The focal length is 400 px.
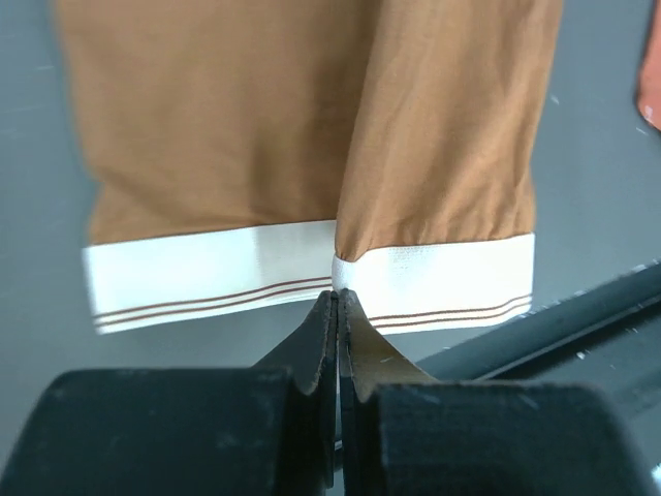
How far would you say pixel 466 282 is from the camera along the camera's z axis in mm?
201

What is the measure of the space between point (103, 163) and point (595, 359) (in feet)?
1.016

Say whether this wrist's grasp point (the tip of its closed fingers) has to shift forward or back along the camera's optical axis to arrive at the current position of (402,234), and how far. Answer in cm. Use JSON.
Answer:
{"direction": "forward", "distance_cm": 3.3}

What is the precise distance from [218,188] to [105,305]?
0.217ft

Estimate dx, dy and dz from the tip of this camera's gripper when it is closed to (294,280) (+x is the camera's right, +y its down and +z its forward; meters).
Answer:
(-0.020, -0.004, 0.043)

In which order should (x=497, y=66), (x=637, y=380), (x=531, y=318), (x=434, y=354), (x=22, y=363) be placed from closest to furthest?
(x=22, y=363) → (x=497, y=66) → (x=434, y=354) → (x=531, y=318) → (x=637, y=380)

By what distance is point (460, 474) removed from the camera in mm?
29

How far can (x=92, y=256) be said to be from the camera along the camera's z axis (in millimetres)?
159

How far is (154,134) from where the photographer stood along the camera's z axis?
0.164 m

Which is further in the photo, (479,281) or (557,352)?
(557,352)

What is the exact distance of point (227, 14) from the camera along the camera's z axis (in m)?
0.167

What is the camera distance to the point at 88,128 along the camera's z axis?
6.11 inches

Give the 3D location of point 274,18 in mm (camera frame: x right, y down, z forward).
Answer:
(-27, -100, 174)

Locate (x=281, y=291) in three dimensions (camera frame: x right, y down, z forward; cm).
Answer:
(-2.6, 2.0, 19.0)

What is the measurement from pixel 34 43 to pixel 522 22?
0.211 meters

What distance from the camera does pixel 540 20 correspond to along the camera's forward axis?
201mm

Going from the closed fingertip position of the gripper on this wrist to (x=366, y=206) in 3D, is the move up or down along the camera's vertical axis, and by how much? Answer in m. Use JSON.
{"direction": "up", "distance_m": 0.035}

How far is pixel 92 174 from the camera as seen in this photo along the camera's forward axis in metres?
0.158

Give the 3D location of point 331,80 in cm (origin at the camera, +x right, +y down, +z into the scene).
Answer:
(-0.2, -7.8, 18.6)

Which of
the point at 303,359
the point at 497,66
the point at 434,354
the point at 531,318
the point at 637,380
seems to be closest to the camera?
the point at 303,359

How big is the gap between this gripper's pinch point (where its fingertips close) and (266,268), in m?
0.050

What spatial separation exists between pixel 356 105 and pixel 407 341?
124 mm

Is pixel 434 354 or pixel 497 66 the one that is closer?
pixel 497 66

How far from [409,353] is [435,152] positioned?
10.7 centimetres

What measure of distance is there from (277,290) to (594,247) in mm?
208

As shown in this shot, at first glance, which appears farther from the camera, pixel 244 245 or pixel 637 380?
pixel 637 380

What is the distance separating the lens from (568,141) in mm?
240
